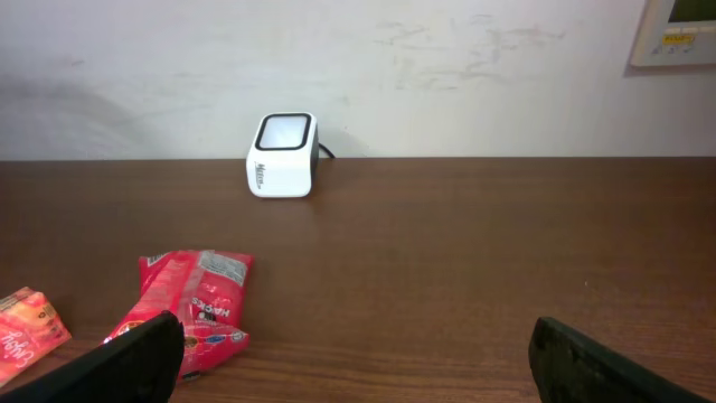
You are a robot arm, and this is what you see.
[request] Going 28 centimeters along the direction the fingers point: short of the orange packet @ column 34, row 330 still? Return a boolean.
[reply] false
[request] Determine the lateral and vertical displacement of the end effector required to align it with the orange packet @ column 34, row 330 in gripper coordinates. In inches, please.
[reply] 10.0 inches to the left, 5.5 inches down
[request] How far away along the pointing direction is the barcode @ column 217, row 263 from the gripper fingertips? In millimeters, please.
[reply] 208 millimeters
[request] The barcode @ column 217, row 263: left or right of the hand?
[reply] left
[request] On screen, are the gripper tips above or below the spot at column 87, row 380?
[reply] above
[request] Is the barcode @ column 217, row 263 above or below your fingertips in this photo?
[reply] above
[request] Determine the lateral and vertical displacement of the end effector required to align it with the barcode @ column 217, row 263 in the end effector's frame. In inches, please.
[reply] 5.1 inches to the left, 4.8 inches down
